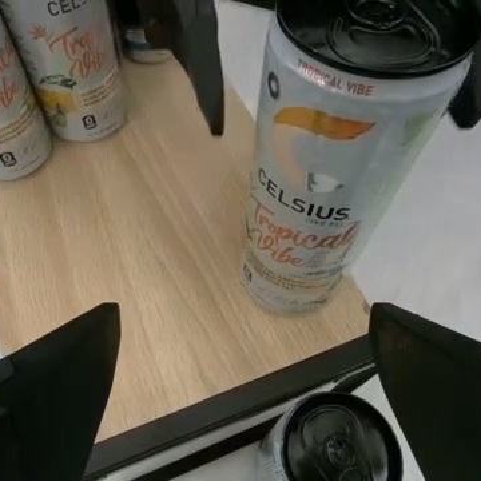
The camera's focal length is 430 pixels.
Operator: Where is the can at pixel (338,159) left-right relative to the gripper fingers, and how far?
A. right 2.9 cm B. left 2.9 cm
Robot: A. right 2.9 cm
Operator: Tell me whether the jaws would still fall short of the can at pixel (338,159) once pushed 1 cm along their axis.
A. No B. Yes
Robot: B. Yes
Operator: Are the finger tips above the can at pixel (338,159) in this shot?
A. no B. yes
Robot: A. no
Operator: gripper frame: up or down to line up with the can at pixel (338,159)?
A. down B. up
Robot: B. up
